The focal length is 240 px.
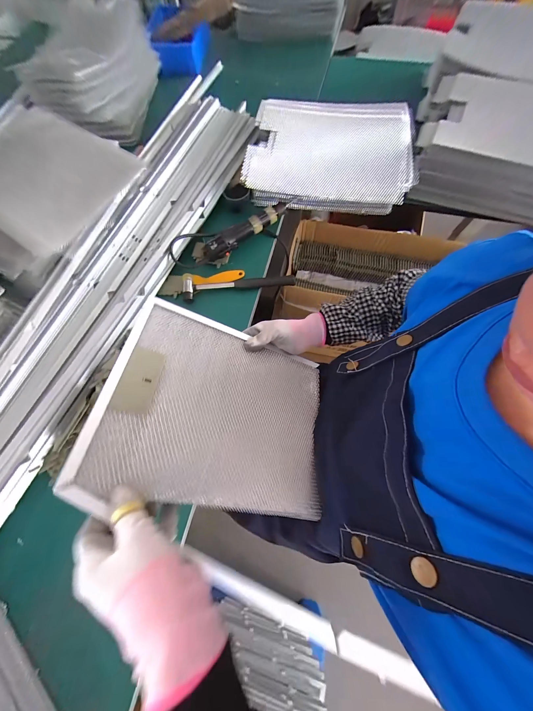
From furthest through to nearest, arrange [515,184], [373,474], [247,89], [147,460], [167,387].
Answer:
[247,89] → [515,184] → [167,387] → [147,460] → [373,474]

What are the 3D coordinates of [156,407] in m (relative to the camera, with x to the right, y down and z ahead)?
(-0.136, 0.065, 0.302)

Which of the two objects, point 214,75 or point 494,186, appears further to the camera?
point 214,75

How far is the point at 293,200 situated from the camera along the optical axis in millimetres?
576

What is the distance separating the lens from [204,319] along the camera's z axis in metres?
0.40

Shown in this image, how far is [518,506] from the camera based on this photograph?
5.43 inches

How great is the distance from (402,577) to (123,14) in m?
1.16

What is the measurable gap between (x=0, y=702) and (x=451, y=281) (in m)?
0.74

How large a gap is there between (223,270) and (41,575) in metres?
0.64

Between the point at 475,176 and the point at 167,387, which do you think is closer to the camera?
the point at 167,387

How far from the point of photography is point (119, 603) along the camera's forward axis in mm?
167

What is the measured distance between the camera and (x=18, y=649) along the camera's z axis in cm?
35.5

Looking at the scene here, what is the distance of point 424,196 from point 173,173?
1.847ft

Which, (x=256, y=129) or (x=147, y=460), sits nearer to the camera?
(x=147, y=460)

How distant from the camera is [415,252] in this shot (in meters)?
0.72

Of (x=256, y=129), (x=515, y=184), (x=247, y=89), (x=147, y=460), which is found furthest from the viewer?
(x=247, y=89)

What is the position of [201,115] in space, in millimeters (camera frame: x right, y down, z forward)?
(-154, -570, 579)

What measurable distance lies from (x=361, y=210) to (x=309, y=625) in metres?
0.73

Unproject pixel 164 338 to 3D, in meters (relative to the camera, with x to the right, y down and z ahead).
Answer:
(-0.148, -0.025, 0.354)

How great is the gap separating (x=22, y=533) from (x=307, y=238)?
0.94m

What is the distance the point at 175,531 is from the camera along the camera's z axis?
26.7 centimetres

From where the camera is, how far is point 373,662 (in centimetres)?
28.1

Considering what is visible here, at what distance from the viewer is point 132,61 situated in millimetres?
731
